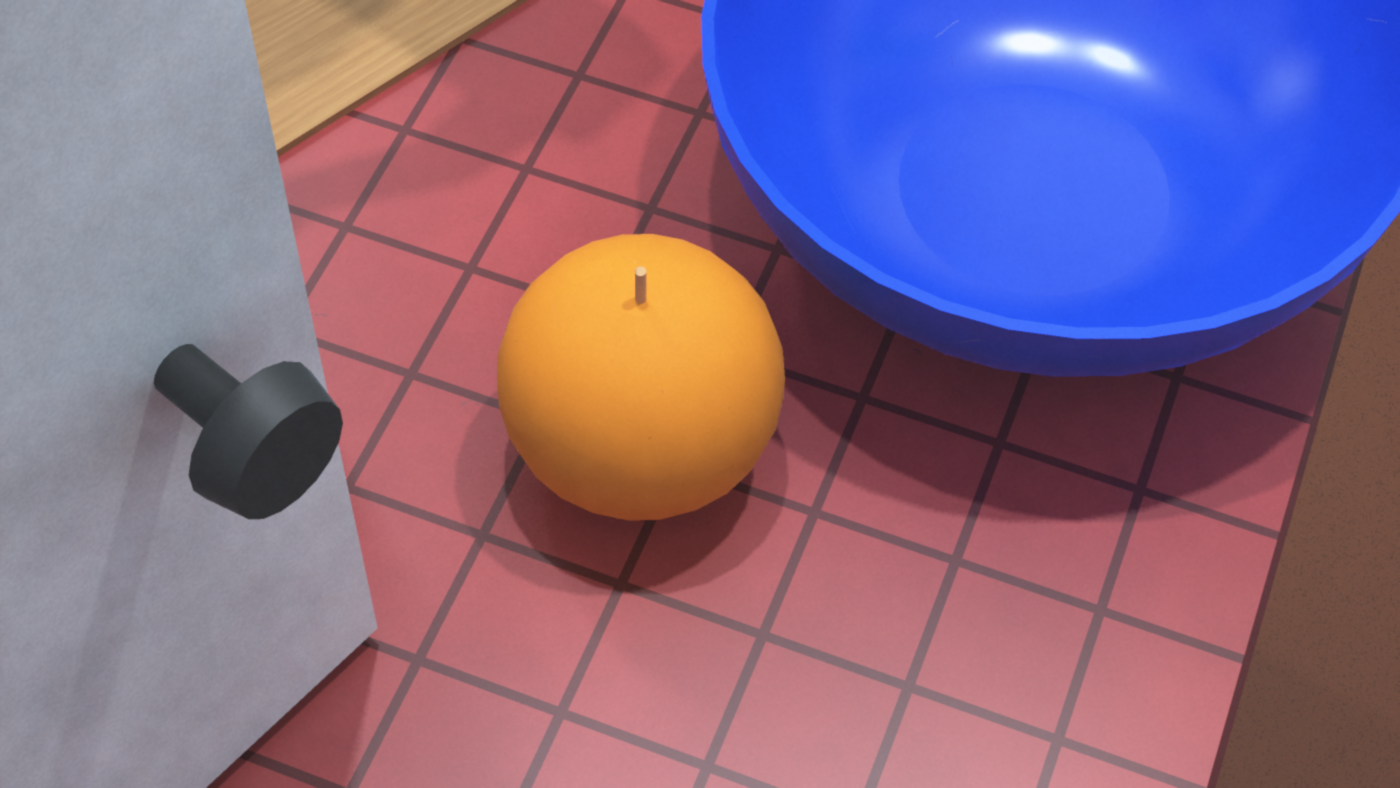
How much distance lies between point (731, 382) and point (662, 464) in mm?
23

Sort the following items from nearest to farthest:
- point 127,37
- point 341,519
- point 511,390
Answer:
point 127,37, point 341,519, point 511,390

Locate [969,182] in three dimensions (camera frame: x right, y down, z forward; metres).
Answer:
(0.070, -0.055, 0.585)

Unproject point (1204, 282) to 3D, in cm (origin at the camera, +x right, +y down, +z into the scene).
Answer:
(12.6, -2.8, 56.3)

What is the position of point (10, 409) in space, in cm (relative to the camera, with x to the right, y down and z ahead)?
(-10.8, 0.2, 35.2)

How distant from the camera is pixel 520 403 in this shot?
49.8 cm

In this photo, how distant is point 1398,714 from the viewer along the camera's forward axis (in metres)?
1.552

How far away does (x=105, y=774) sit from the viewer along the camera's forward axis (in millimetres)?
446

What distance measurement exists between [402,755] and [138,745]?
67 millimetres

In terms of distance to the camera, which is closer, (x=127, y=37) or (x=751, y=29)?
(x=127, y=37)

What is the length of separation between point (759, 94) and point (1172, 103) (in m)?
0.115

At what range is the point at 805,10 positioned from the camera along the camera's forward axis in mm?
588

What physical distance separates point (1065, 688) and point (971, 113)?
168 mm

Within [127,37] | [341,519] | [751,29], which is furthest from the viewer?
[751,29]

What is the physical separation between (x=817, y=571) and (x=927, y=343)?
0.059 metres

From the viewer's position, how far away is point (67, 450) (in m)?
0.371

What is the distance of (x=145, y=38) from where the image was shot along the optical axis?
0.326m

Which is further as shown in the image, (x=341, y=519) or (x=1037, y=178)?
(x=1037, y=178)

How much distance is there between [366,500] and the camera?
1.748 feet

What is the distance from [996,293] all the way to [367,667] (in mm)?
182

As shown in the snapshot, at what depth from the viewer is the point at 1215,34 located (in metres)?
0.597

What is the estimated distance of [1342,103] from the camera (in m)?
0.567
